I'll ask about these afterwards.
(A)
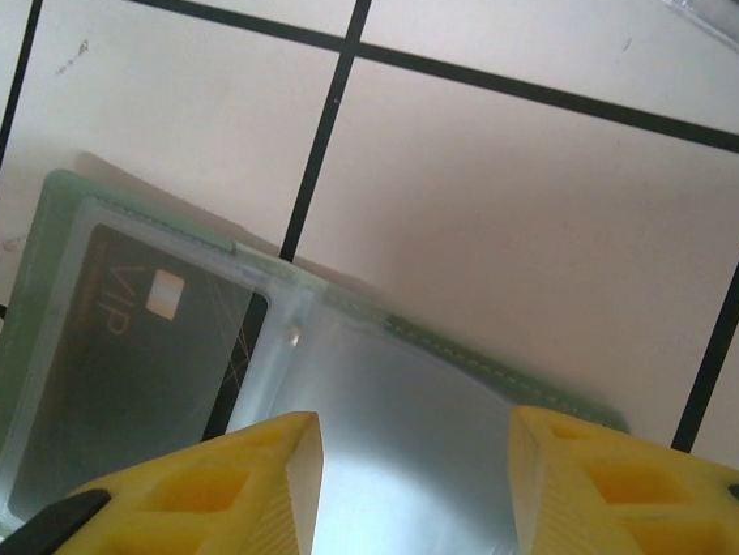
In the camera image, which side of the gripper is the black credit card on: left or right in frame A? Left
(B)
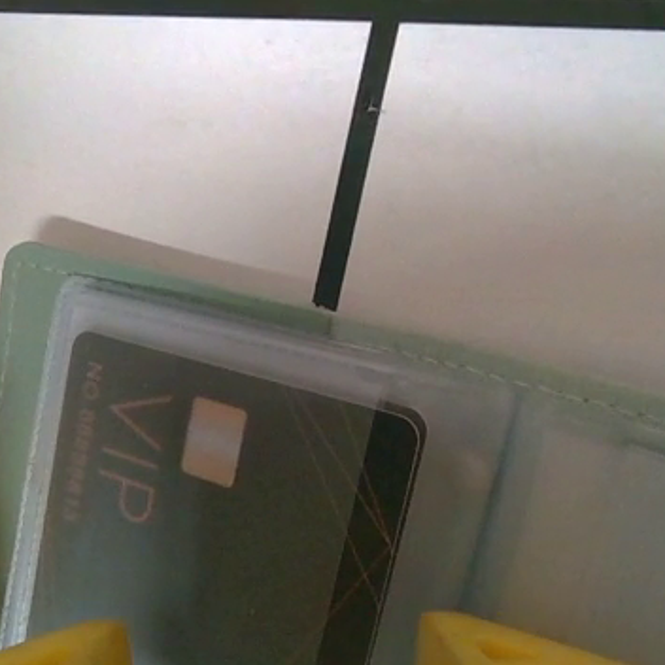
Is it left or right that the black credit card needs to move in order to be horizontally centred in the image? Right
